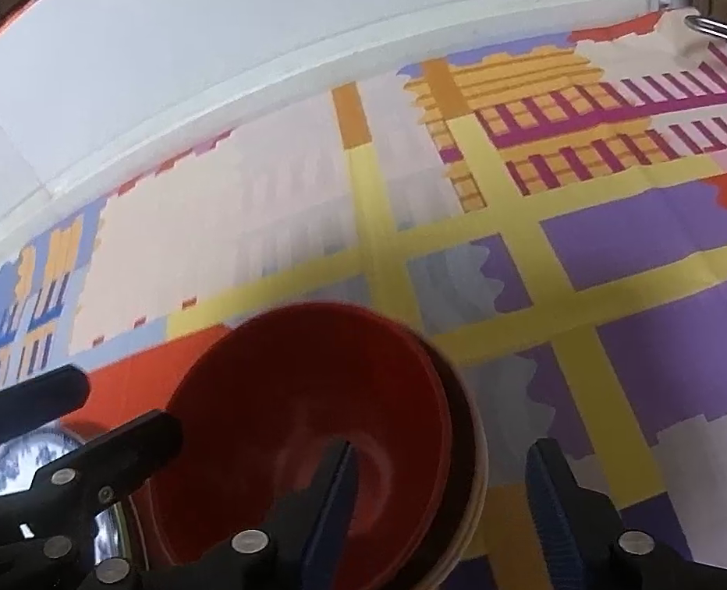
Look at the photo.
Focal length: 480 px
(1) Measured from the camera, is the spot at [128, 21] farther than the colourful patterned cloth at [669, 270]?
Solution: Yes
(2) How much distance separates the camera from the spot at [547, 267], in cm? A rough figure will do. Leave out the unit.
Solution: 26
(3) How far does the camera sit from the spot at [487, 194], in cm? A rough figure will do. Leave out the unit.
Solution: 31
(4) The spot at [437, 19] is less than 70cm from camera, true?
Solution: Yes
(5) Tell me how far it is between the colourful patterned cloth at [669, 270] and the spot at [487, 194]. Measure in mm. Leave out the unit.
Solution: 129
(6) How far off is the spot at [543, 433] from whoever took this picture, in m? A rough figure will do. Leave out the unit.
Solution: 0.21
